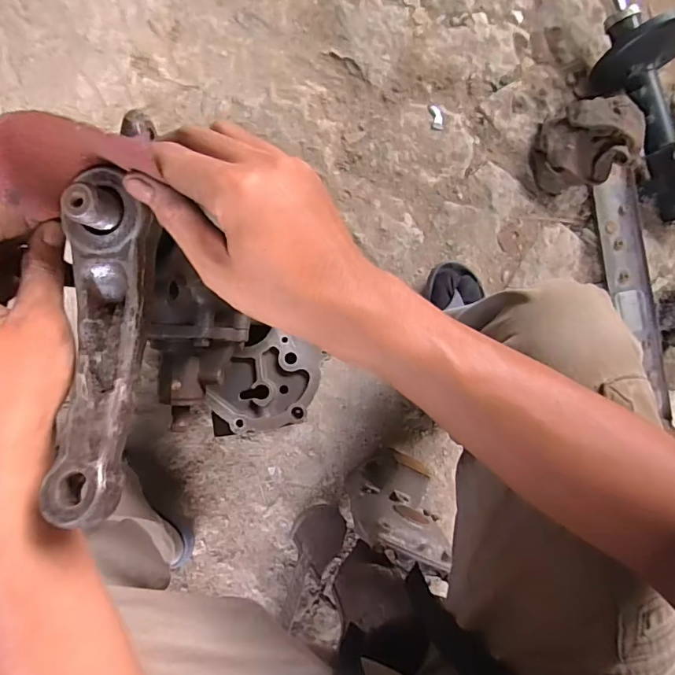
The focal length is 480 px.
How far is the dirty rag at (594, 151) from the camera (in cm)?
82.4
